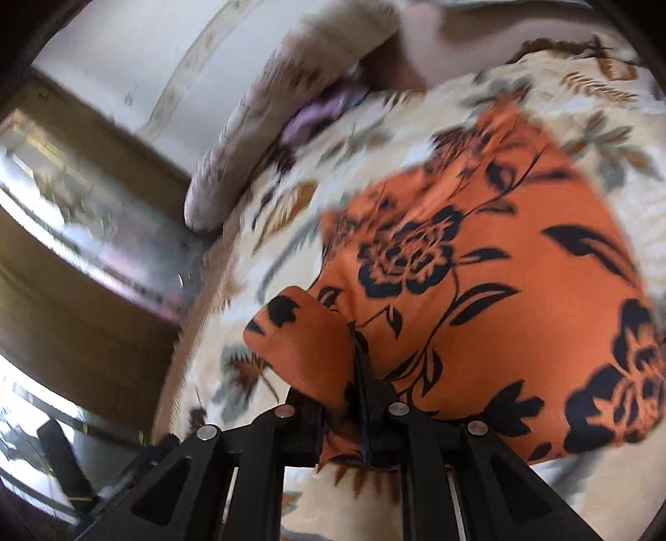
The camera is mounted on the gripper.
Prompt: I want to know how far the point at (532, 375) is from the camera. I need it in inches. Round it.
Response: Its depth is about 3 inches.

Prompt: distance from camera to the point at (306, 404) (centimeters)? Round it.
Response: 8 centimeters or so.

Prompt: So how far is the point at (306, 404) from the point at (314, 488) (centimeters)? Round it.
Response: I get 14 centimeters.

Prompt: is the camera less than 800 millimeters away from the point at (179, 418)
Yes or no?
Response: Yes

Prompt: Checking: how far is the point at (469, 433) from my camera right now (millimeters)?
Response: The camera is 60 millimeters from the point at (469, 433).

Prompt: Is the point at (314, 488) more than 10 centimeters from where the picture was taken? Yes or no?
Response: Yes

